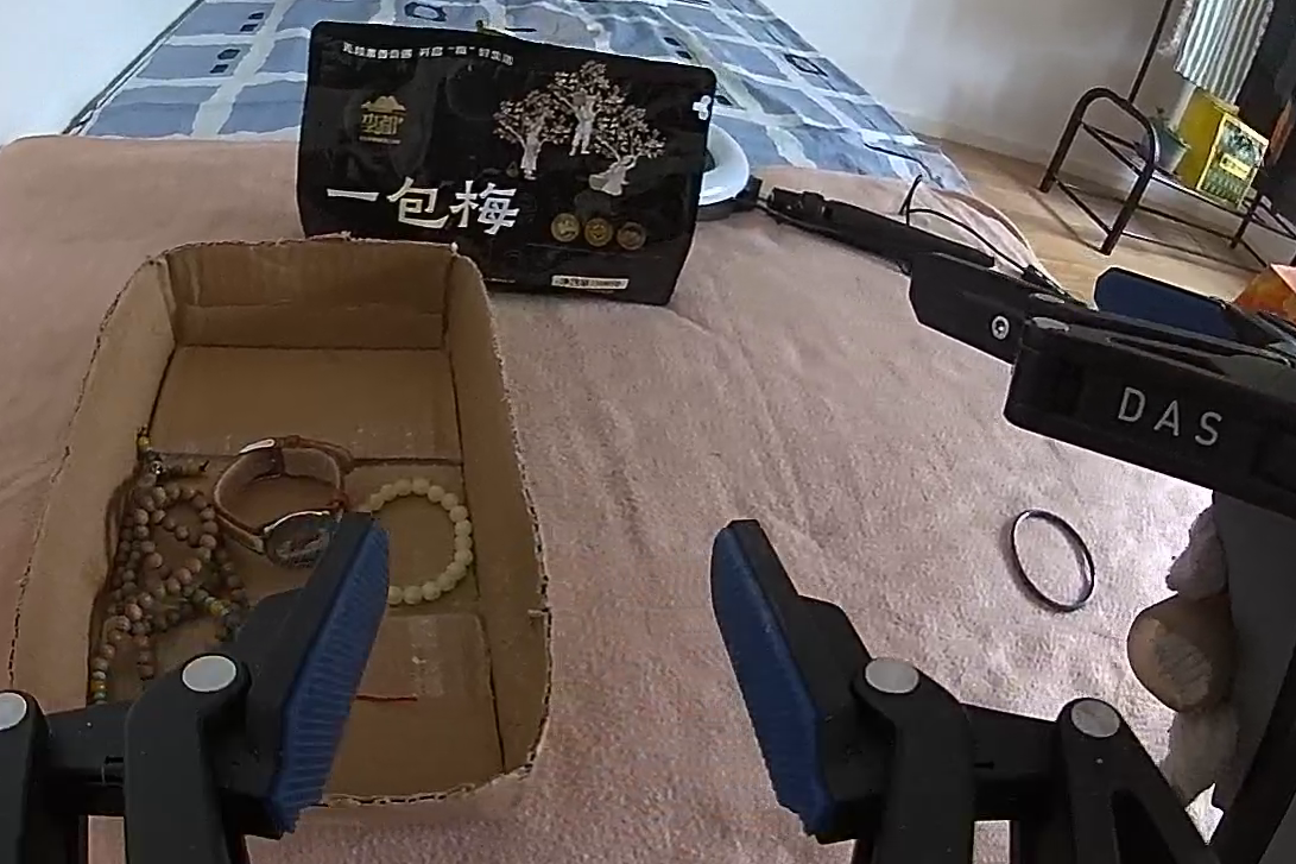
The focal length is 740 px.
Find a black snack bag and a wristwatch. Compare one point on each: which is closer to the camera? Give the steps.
Black snack bag: at (557, 166), depth ~ 41.7 cm
Wristwatch: at (294, 537), depth ~ 27.3 cm
Compare the depths: 27.3 < 41.7
Closer: wristwatch
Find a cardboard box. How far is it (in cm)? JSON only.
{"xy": [360, 344], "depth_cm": 38.3}
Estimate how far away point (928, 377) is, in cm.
45.2
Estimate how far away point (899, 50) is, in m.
1.70
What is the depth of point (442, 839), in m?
0.21
